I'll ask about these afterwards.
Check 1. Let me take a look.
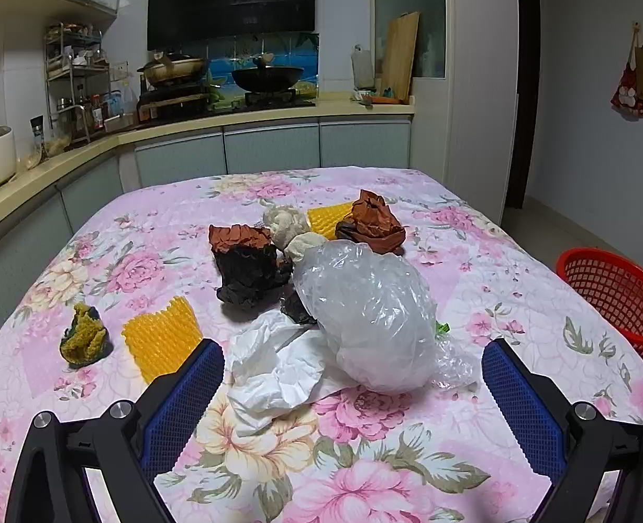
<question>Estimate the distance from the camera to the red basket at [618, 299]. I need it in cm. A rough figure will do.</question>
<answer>Roughly 34 cm.</answer>
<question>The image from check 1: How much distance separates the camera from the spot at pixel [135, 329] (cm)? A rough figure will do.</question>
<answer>Roughly 22 cm.</answer>
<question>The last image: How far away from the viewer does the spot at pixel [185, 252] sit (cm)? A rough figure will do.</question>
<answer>Roughly 37 cm.</answer>
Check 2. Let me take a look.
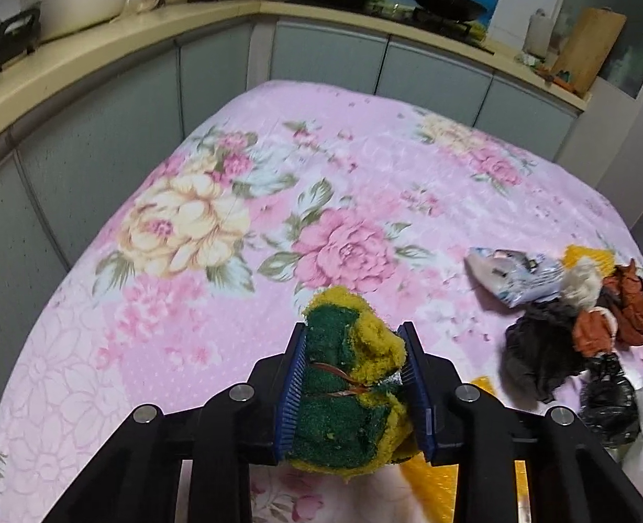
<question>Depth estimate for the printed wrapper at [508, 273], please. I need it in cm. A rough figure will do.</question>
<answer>Roughly 20 cm.</answer>
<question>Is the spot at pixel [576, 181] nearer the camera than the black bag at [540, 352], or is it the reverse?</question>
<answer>The black bag at [540, 352].</answer>
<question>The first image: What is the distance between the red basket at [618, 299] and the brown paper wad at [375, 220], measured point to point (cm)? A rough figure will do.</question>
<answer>Roughly 42 cm.</answer>
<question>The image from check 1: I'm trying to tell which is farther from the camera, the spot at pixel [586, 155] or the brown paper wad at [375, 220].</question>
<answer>The spot at pixel [586, 155].</answer>
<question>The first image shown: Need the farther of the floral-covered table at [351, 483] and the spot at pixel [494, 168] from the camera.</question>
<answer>The spot at pixel [494, 168].</answer>
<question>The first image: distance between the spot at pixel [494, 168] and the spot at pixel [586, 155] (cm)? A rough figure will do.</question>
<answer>Roughly 125 cm.</answer>
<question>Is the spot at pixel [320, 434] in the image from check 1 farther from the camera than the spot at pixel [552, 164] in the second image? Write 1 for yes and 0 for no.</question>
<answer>0</answer>
